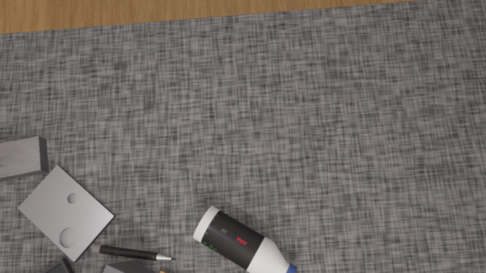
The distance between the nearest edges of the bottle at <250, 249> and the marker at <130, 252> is 51 mm.
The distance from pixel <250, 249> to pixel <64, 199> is 348 mm.
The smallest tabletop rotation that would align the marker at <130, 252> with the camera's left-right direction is 7 degrees.
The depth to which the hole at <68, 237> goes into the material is 9 mm.
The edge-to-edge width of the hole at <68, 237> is 35 mm.
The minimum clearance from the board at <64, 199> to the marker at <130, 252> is 5 mm.
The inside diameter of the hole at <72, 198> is 19 mm.
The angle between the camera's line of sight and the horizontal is 76 degrees.
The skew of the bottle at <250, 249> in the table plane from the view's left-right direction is 30 degrees.
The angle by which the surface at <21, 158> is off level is 0 degrees.
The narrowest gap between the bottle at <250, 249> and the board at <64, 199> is 150 mm.
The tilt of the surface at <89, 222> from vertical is 90 degrees.
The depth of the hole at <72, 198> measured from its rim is 9 mm.
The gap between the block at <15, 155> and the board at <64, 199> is 7 mm.
